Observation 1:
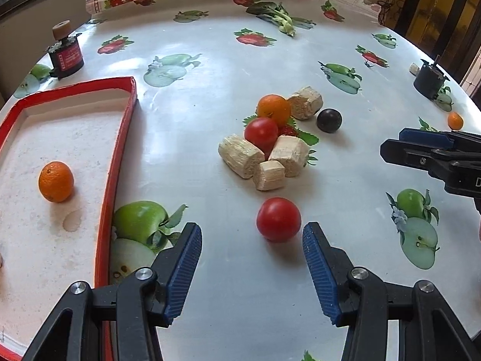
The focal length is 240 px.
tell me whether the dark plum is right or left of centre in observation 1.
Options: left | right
right
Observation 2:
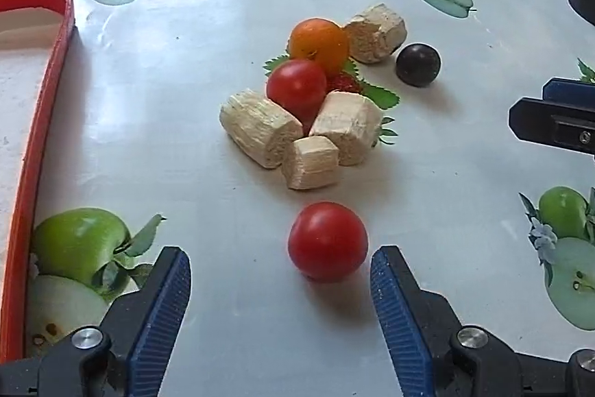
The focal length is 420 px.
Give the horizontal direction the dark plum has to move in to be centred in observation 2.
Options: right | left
left
